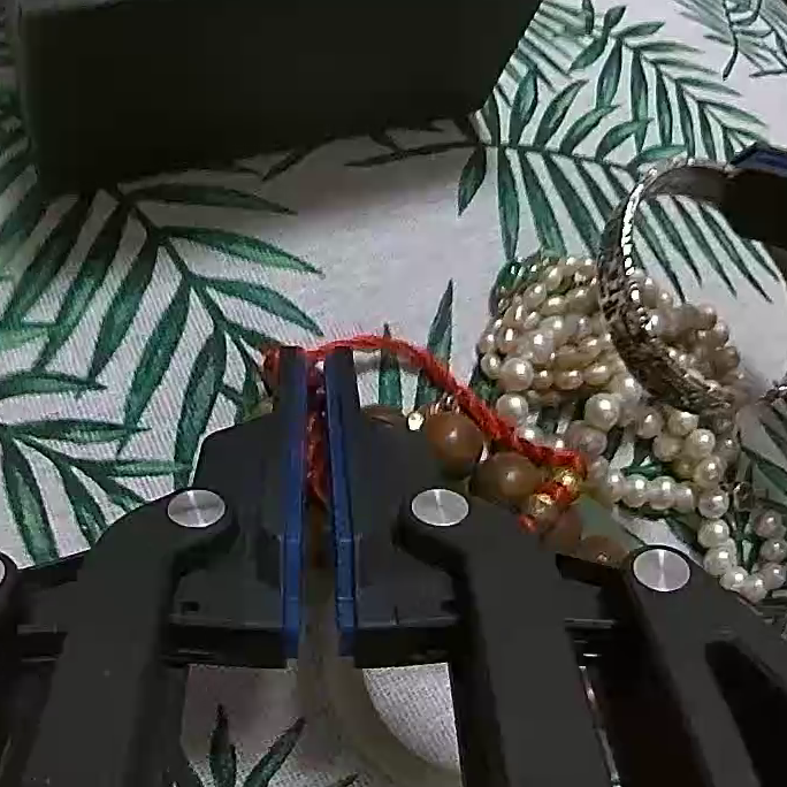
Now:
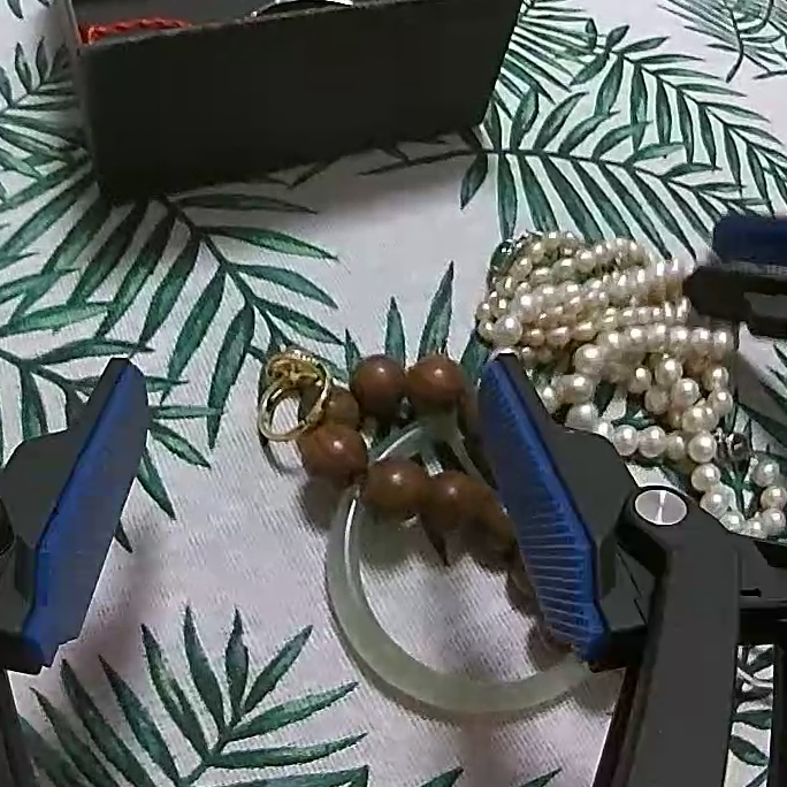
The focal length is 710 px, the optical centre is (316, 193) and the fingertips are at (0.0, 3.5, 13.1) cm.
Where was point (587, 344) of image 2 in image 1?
[601, 390]
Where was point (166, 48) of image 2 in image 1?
[142, 11]
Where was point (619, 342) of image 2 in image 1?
[634, 388]
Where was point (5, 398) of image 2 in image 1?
out of view
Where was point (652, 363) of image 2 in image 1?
[665, 408]
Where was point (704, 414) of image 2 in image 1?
[716, 467]
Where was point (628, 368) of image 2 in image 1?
[640, 413]
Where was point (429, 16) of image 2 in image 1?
out of view
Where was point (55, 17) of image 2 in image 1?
out of view
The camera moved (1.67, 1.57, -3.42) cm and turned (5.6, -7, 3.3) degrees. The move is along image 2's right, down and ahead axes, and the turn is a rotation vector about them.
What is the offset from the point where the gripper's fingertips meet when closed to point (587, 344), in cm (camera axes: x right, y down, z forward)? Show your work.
Match in image 1: (601, 390)
Lens distortion: noticeable, but triangulation still works here
With the camera's turn undone = (601, 390) rotated by (-5.6, 7, -3.3) degrees = (734, 461)
Shift in x = 734 − 587 = 147 px
Pixels from centre = 734 − 316 = 418 px
Depth = (focal length × move right − pixels from centre × move ahead) ÷ shift = (710 × 1.67 − 418 × (-3.42)) ÷ 147 = (1185.7 − (-1429.56)) ÷ 147 = 2615.26 ÷ 147 = 17.8 cm
Right of the camera ≈ 7.3 cm
Down from the camera ≈ 4.1 cm
Offset = (right, down, depth) − fingertips = (7.3, 4.1, 17.8) − (0.0, 3.5, 13.1) = (7.3, 0.6, 4.7) cm
If I closed now, would that point be between the fingertips? no
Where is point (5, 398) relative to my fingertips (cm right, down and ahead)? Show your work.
Match in image 1: out of view, so can't triangulate
Depth ≈ 15.4 cm
Right of the camera ≈ -7.5 cm
Down from the camera ≈ 4.9 cm
Offset = (right, down, depth) − fingertips = (-7.5, 4.9, 15.4) − (0.0, 3.5, 13.1) = (-7.5, 1.4, 2.3) cm
If I closed now, would that point be between the fingertips? no
